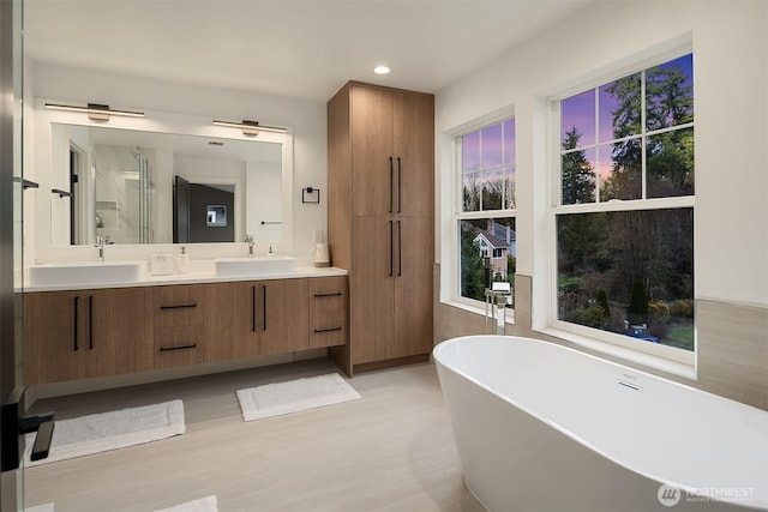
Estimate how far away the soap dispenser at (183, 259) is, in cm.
337.0
